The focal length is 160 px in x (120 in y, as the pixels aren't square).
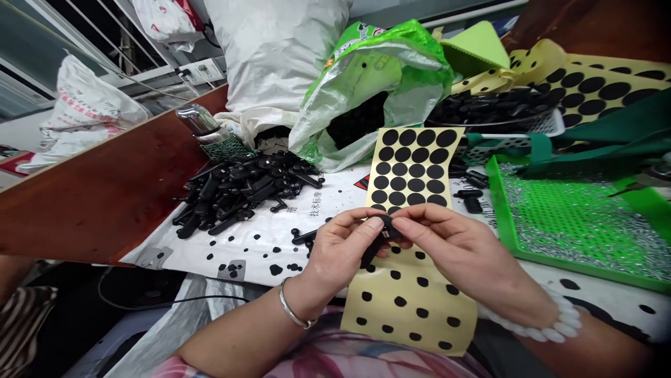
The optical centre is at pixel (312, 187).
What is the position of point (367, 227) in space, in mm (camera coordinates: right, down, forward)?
(54, 52, 159)

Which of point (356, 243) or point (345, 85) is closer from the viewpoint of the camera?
point (356, 243)

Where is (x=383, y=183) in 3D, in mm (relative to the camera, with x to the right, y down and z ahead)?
(149, -12, 341)

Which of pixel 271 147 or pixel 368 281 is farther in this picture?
pixel 271 147

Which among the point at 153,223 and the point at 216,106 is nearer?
the point at 153,223

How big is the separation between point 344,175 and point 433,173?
17.9 cm

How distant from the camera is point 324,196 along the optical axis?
0.367 metres

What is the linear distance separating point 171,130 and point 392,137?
52.6 centimetres

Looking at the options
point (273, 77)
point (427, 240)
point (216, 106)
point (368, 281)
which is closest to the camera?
point (427, 240)

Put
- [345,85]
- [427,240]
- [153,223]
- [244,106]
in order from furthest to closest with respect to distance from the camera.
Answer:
[244,106], [153,223], [345,85], [427,240]

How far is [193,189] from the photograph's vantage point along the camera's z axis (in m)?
0.351

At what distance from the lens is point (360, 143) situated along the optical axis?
14.35 inches

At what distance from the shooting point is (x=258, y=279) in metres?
0.265

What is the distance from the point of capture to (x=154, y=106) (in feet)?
3.000

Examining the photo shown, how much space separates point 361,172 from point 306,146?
15.6 cm

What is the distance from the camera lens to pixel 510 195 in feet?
0.886

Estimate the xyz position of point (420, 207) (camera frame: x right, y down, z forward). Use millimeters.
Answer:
(110, 27, 165)

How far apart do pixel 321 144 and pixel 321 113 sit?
17.0 centimetres

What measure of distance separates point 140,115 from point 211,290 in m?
1.018

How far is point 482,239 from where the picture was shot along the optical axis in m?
0.126

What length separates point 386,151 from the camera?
34.3 centimetres

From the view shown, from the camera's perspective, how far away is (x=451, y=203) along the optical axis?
28.6cm

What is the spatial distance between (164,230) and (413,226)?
0.499m
